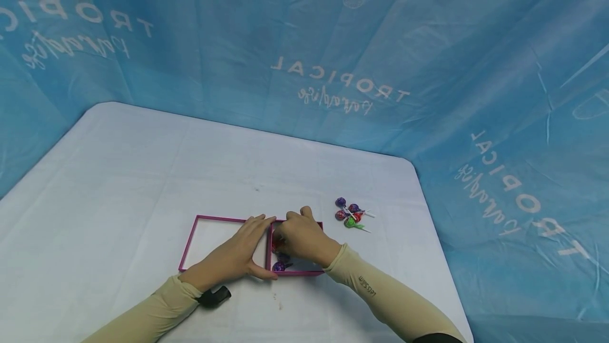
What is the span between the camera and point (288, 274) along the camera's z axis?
462 millimetres

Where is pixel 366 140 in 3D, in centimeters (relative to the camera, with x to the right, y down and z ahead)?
(21.5, -11.6, 76.7)

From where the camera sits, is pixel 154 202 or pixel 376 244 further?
pixel 376 244

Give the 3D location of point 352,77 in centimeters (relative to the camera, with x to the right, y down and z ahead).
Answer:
(12.6, -26.8, 58.0)

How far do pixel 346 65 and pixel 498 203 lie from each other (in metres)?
0.50

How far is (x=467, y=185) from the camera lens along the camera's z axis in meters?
0.58

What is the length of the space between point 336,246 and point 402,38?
0.51m

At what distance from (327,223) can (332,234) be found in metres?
0.03

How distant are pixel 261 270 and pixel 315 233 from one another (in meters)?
0.12

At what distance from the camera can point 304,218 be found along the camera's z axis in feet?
1.47

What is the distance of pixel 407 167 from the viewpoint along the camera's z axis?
31.74 inches

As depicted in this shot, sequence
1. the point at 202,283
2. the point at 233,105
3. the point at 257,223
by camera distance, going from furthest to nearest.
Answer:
1. the point at 233,105
2. the point at 257,223
3. the point at 202,283

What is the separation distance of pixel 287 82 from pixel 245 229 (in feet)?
1.37

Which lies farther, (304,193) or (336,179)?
(336,179)

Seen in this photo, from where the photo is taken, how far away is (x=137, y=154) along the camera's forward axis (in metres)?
0.57

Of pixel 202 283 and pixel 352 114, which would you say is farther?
pixel 352 114

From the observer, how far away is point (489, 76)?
20.98 inches

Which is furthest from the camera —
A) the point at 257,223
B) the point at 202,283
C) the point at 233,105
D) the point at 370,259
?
the point at 233,105

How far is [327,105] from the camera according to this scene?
25.63 inches

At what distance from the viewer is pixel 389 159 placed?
2.663 ft

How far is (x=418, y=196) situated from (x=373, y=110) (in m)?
0.33

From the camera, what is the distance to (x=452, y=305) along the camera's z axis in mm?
537

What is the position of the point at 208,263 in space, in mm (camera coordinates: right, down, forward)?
(-161, 175, 381)
